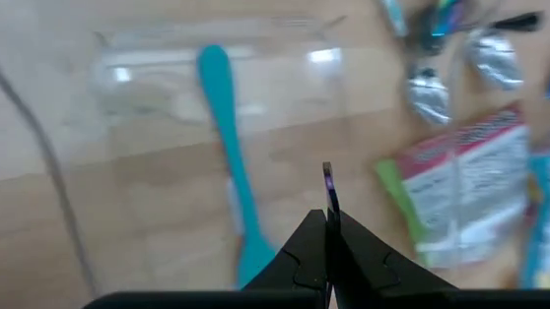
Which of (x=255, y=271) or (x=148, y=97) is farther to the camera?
(x=255, y=271)

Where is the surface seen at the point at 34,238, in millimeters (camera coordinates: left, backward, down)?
(123, -168, 43)

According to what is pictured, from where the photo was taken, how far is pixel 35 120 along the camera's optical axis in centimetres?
16.2

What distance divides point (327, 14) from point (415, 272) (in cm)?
18.9

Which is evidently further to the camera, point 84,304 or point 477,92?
point 477,92

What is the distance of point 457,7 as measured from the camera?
0.237 metres

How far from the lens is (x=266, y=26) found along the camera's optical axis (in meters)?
0.197

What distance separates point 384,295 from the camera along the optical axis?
53 millimetres

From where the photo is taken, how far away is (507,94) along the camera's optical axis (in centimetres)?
28.5

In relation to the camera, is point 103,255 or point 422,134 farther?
point 422,134

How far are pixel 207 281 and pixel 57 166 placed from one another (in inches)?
4.23

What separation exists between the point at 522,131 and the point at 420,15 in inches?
5.04

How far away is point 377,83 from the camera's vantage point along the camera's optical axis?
0.231m

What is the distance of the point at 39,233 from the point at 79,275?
3.0 cm

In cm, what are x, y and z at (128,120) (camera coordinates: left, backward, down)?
(7.9, -17.7, -1.8)

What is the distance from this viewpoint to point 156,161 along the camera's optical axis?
18.4 centimetres

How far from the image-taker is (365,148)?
23.4 centimetres
